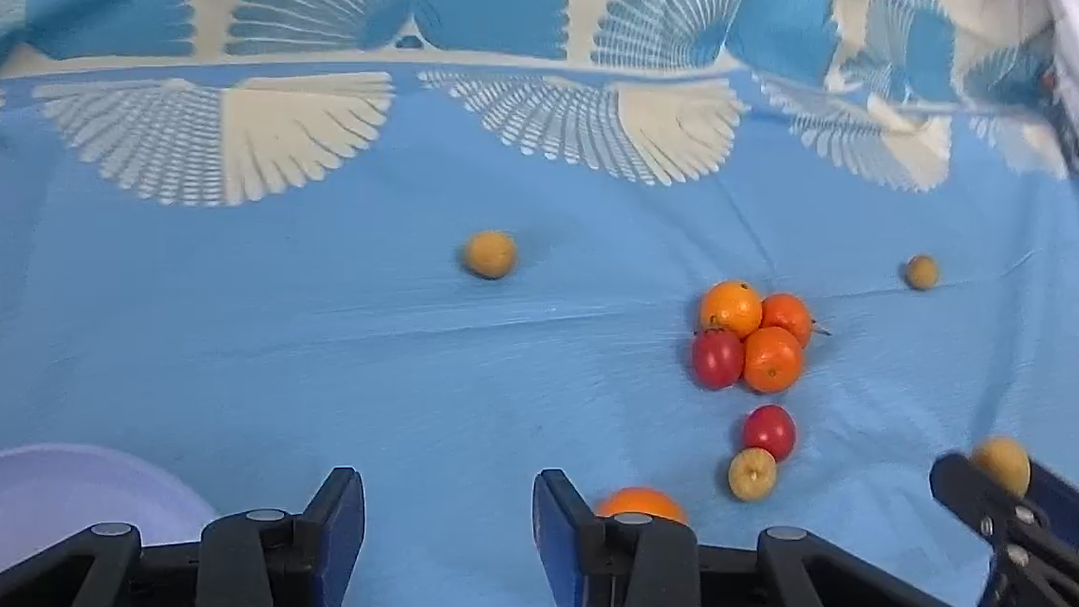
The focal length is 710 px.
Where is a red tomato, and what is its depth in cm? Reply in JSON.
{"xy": [716, 358], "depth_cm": 36.6}
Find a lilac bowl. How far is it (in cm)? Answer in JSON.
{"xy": [27, 524], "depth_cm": 25.9}
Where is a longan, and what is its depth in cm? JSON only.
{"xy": [753, 473], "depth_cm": 32.1}
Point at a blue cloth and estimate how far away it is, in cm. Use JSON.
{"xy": [187, 345], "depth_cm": 34.5}
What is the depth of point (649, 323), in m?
0.395
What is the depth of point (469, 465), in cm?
32.6
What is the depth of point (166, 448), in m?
0.308
